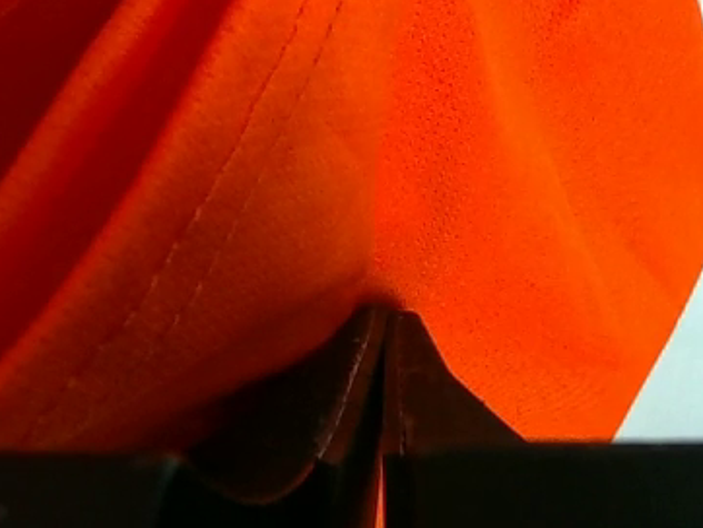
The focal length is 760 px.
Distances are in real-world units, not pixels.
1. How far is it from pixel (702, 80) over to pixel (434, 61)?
92 mm
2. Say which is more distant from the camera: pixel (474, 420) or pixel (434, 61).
pixel (434, 61)
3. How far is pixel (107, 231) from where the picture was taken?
102 mm
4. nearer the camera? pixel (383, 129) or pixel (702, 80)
pixel (383, 129)
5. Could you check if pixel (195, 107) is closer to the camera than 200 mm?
yes
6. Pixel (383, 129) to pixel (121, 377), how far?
58 mm
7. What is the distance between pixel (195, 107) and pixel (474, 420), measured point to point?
55 mm
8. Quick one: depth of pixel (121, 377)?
108 mm
